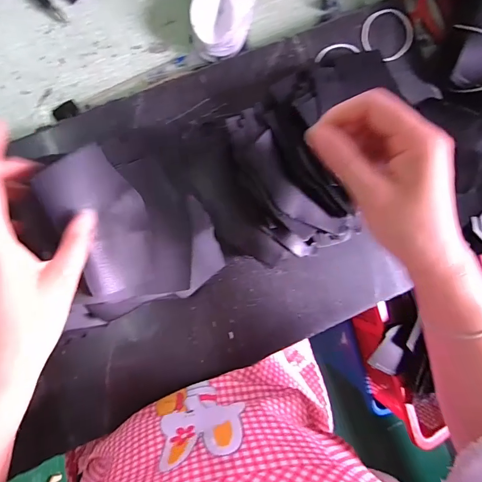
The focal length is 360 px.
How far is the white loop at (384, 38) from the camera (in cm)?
38.9
